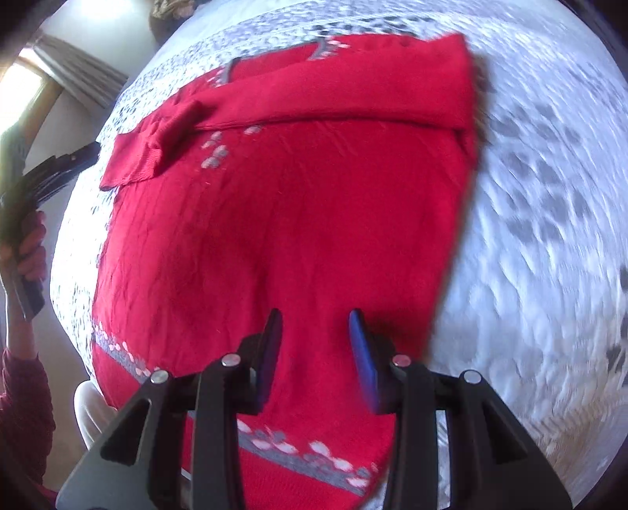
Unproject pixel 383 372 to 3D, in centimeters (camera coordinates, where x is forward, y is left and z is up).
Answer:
(7.4, -2.3, -3.9)

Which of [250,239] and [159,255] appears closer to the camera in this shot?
[250,239]

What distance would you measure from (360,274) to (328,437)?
10.8 centimetres

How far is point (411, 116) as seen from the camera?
15.4 cm

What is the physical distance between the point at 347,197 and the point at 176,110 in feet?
1.10

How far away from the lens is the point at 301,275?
0.16 m

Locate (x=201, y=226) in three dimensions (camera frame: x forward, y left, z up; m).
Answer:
(0.197, 0.101, 0.027)

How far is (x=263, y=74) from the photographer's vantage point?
24.5 centimetres

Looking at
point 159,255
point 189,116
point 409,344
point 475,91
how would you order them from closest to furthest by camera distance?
point 409,344 → point 475,91 → point 159,255 → point 189,116

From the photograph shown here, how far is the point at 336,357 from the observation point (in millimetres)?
135

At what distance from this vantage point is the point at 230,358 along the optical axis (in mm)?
78

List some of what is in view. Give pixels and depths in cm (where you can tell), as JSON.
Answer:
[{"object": "red knitted sweater", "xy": [294, 216], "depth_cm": 17.0}, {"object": "grey patterned hem band", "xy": [306, 459]}]

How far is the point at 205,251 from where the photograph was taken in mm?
189

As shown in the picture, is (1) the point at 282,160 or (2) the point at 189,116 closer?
(1) the point at 282,160

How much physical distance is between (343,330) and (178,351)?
0.474ft

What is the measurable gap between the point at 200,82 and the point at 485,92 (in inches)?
16.10

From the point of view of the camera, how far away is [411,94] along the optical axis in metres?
0.16

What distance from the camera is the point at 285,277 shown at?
0.526ft
